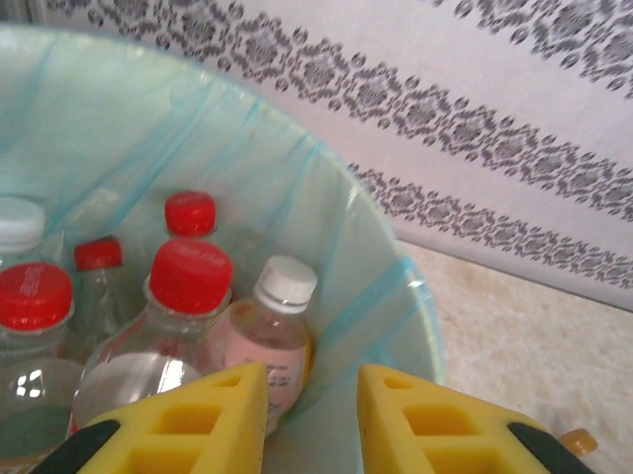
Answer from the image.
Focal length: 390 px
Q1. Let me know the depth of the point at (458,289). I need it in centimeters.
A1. 58.9 cm.

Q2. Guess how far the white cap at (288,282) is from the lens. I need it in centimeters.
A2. 20.1 cm.

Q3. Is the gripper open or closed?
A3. Open, at least partly

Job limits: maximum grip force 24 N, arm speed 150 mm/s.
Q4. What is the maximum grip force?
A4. The maximum grip force is 24 N.

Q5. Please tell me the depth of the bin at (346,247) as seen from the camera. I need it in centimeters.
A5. 20.0 cm.

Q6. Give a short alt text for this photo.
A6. A yellow gripper reaches toward capped bottles in a round container with a pale green liner.

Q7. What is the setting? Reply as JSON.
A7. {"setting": "indoors, on a beige speckled surface beside a white wall or panel with dark ornate bands"}

